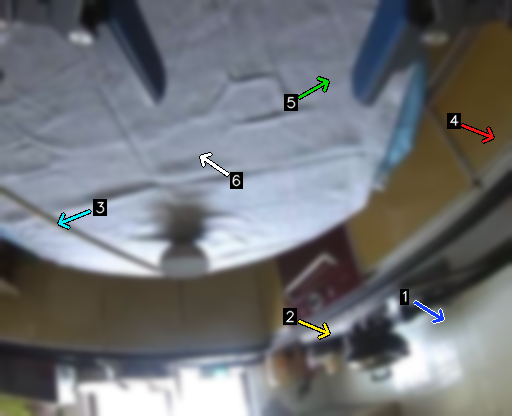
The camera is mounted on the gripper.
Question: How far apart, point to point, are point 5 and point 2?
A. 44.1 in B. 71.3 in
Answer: A

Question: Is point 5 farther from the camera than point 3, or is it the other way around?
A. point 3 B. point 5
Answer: A

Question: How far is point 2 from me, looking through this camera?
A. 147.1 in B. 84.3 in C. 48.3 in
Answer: C

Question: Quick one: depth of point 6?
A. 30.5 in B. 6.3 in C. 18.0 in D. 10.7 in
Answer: C

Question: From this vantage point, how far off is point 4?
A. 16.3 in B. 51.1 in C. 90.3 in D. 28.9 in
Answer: A

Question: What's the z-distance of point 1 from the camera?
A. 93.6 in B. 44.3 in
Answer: B

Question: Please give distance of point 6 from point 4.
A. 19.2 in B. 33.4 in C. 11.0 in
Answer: A

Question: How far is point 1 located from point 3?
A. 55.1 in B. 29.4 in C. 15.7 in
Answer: A

